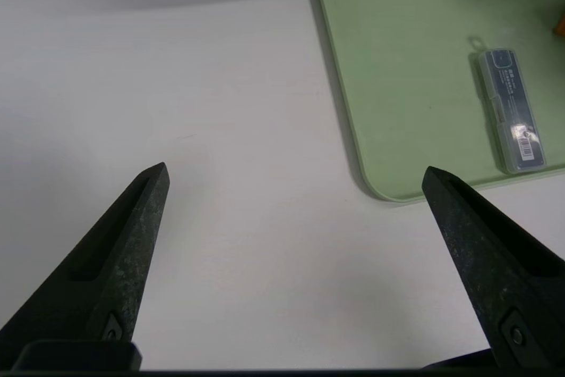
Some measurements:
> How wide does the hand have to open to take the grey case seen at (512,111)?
3.6 centimeters
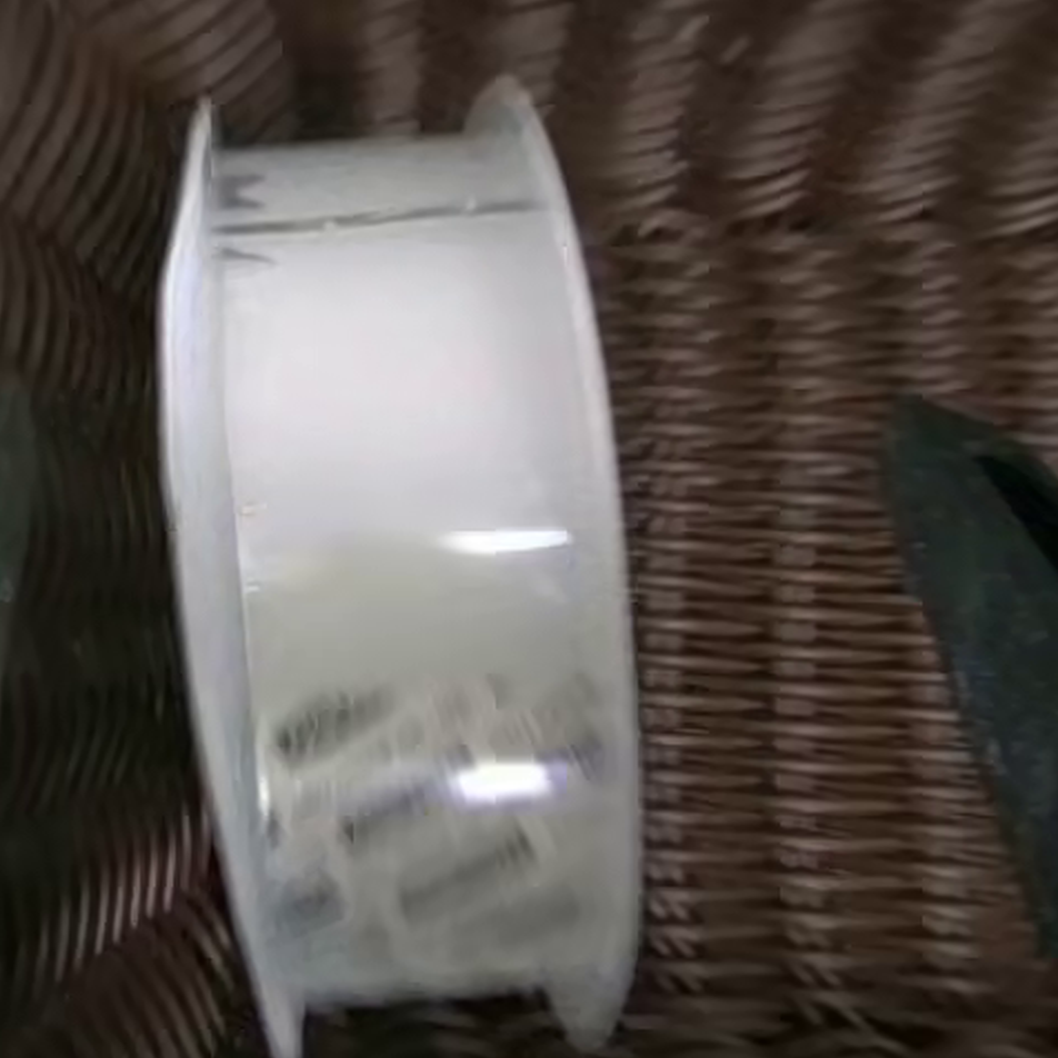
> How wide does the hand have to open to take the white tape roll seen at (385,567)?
3.9 centimeters
